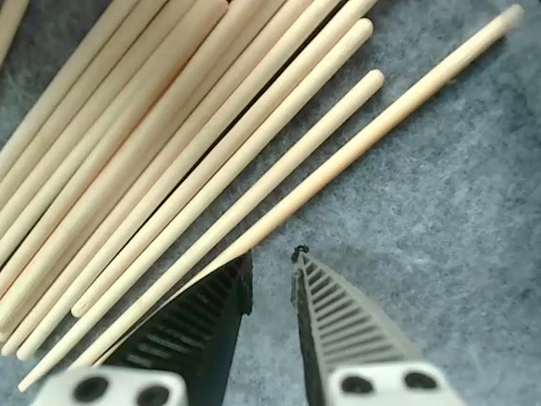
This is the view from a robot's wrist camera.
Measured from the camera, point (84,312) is 150 mm away.
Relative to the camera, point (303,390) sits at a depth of 153 mm.
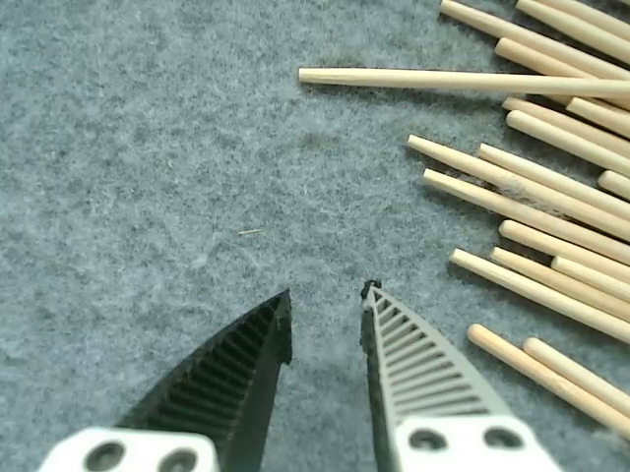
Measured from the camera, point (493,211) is 144 mm away.
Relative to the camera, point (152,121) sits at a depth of 155 mm.
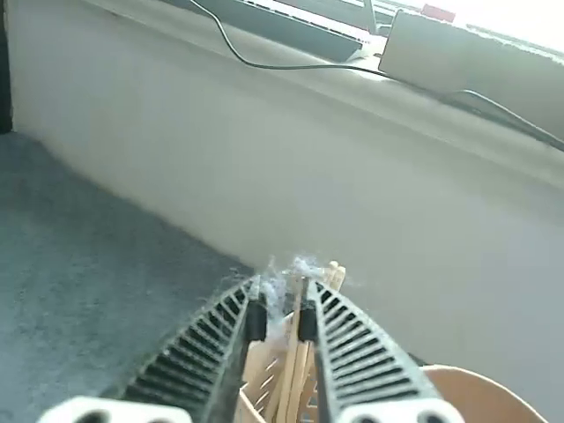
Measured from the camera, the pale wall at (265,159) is 456 mm away.
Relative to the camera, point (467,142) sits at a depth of 332 mm.
